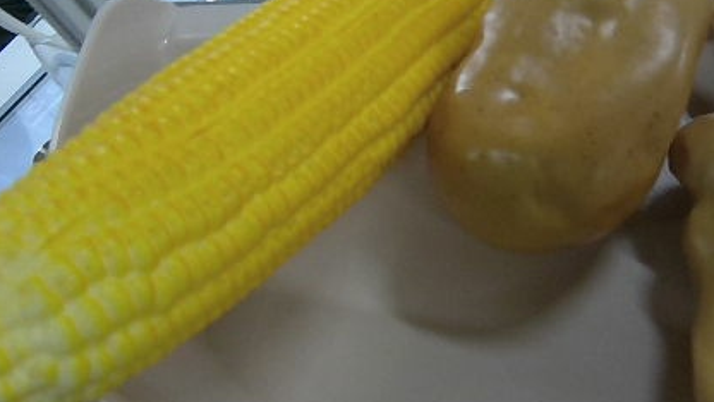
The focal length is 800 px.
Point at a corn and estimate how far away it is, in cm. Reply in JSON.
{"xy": [182, 198], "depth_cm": 15.1}
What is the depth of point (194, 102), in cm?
16.0
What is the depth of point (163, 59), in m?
0.240
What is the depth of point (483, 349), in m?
0.206
